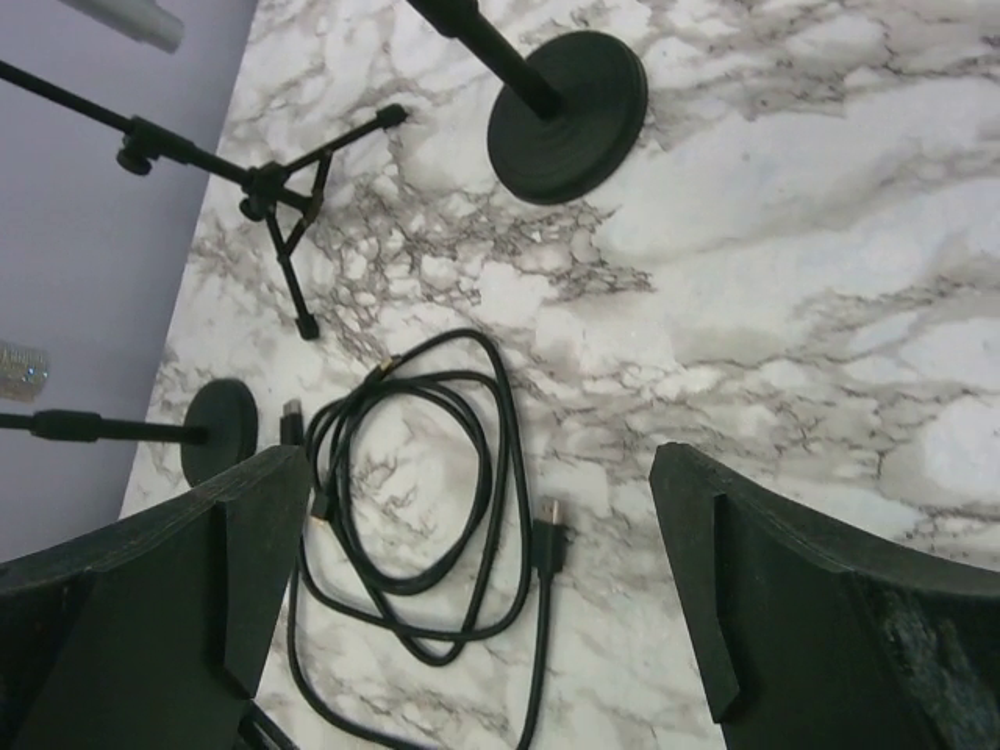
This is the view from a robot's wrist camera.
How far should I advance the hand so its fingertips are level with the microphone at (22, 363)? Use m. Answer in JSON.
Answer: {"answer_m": 0.203}
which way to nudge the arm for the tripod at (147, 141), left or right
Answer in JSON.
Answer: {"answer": "left"}
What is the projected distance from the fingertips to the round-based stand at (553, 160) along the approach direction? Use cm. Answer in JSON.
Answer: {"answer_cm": 26.0}
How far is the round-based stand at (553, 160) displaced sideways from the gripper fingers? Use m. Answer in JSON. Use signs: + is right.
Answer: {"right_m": 0.038}
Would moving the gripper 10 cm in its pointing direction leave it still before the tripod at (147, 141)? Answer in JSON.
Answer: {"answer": true}
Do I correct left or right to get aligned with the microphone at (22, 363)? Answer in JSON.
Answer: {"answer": "left"}
